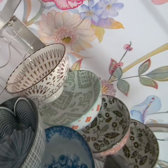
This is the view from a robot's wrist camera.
distance camera the brown-dotted bowl near column 42, row 69
I need it in cm. Tell me briefly. Answer: It's 27.7 cm away.
distance camera the point at column 163, row 105
I need it in cm. Tell me briefly. Answer: It's roughly 49.3 cm from the lens.
depth of the green geometric bowl near column 76, row 99
I need it in cm. Tell me briefly. Answer: Approximately 30.9 cm.
Which has the larger depth value, the netted bowl near column 3, row 147 or the point at column 55, row 20? Tell me briefly. Answer: That would be the point at column 55, row 20.
Need depth of the point at column 130, row 90 from the camera. I need it in cm. Tell me briefly. Answer: The point at column 130, row 90 sits about 47.3 cm away.
Can you measure the netted bowl near column 3, row 147 to the brown-dotted bowl near column 42, row 69? I need it in cm. Tell me briefly. Answer: Approximately 14.8 cm.
Work out how far the point at column 74, row 103 is from the camera's viewpoint. I need it in cm. Tell me briefly. Answer: Roughly 30.1 cm.
Please report the distance between the lens and the point at column 135, row 106. I need it in cm. Tell me briefly. Answer: Depth: 50.8 cm.
